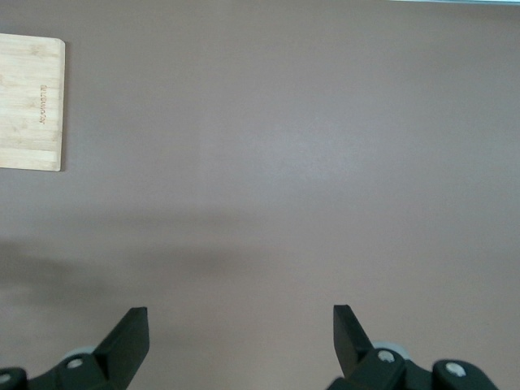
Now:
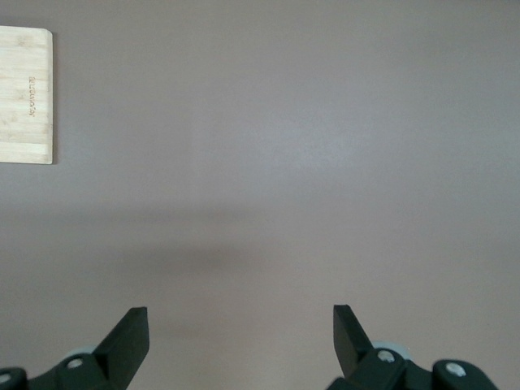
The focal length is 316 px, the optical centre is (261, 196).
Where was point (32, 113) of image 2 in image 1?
[42, 120]
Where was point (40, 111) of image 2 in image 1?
[50, 119]
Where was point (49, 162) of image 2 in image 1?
[58, 169]
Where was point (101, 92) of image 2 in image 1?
[111, 101]
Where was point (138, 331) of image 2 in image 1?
on the gripper
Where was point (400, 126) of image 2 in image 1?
[406, 141]
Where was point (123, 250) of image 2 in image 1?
[128, 258]
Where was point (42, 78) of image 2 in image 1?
[54, 86]
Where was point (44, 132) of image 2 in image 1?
[53, 139]
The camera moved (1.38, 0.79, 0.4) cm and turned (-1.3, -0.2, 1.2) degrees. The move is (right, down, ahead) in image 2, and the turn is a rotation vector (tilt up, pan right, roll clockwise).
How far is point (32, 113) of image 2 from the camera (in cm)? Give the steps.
Match in image 1: (42, 120)
Lens distortion: small
With the camera's turn undone = (42, 120) rotated by (1.3, 0.2, -1.2) degrees = (41, 117)
Shift in x = 41 − 32 = 9 px, too small to triangulate
Depth ≈ 56.8 cm
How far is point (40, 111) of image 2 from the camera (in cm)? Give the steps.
Match in image 1: (50, 119)
Lens distortion: small
With the camera's turn undone = (50, 119) rotated by (1.3, 0.2, -1.2) degrees = (49, 116)
Shift in x = 49 − 40 = 9 px, too small to triangulate
Depth ≈ 56.9 cm
